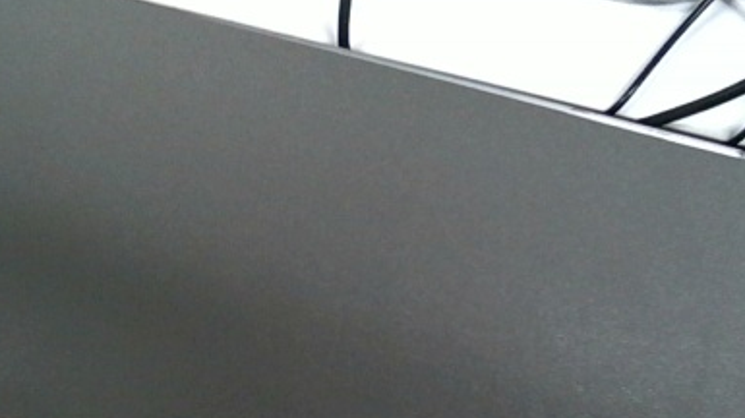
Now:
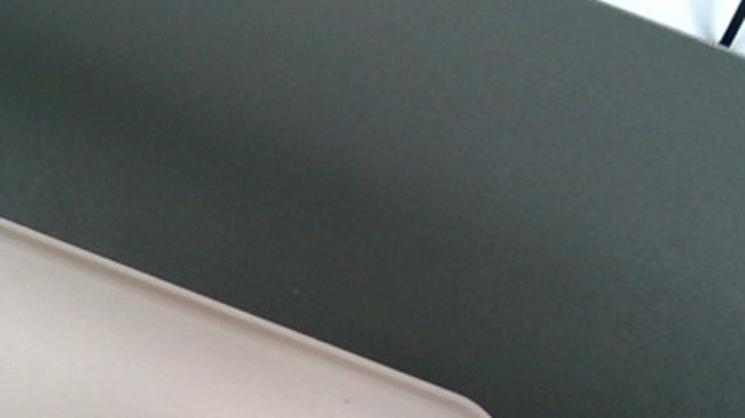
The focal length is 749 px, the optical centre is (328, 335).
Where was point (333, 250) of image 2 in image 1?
out of view
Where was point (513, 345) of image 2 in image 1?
[126, 379]
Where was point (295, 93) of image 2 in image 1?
out of view
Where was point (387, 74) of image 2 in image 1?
out of view
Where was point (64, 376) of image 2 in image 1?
out of view
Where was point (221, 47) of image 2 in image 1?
out of view
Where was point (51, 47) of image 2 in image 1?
out of view
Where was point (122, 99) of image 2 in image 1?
out of view
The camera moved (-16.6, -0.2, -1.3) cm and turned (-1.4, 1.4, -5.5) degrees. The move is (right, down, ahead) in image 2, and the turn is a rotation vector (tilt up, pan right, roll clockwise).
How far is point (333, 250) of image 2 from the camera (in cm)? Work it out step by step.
Same point in image 1: out of view, so can't triangulate
Depth by eye ≈ 31.2 cm
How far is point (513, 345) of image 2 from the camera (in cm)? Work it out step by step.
Same point in image 1: (126, 379)
Lens distortion: small
Corrected for the turn = (126, 379) rotated by (1.4, -1.4, 5.5) degrees = (104, 340)
Disparity in x = 104 - 513 = -409 px
Pixels from centre = 104 - 328 = -224 px
Depth = (focal length · move right - pixels from centre · move ahead) / disparity = (749 · (-16.6) - (-224) · (-1.3)) / (-409) = (-12433.4 - 291.2) / (-409) = -12724.6 / (-409) = 31.1 cm
